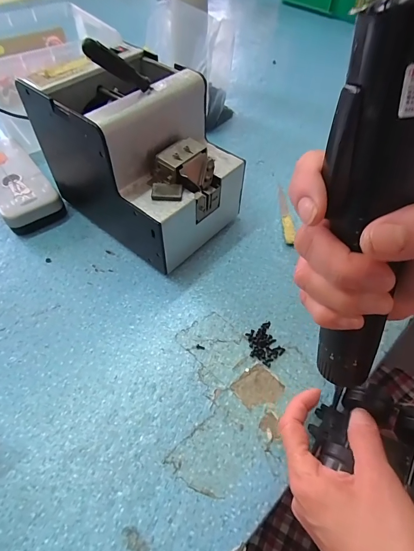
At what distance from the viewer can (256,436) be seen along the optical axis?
0.857 feet

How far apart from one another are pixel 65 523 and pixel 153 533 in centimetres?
6.0

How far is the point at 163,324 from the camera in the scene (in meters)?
0.319

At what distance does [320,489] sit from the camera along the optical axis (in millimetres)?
205

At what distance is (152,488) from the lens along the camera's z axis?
0.785ft

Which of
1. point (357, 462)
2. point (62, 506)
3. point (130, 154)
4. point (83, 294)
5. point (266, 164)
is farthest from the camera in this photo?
point (266, 164)

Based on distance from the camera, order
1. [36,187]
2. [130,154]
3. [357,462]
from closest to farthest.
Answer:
[357,462], [130,154], [36,187]

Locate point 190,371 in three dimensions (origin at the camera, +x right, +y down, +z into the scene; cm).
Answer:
(-1.5, 8.5, 29.2)

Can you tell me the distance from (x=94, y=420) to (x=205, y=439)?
0.297ft

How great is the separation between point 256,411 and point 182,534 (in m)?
0.098

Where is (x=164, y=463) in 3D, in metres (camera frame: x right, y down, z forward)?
(-0.032, 0.142, 0.249)

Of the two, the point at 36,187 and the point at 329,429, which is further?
the point at 36,187

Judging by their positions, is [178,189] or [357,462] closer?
[357,462]

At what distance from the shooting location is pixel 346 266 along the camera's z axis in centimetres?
15.2

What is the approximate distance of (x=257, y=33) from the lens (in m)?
0.769

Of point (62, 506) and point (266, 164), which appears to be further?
point (266, 164)

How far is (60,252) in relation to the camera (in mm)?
367

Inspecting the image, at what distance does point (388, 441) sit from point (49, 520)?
0.804ft

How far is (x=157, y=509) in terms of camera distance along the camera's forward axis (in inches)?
9.13

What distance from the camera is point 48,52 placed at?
398 millimetres

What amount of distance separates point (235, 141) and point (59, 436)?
1.428ft

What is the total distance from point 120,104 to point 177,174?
7.2 centimetres

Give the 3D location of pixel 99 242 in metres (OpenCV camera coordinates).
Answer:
(-0.123, -0.038, 0.378)
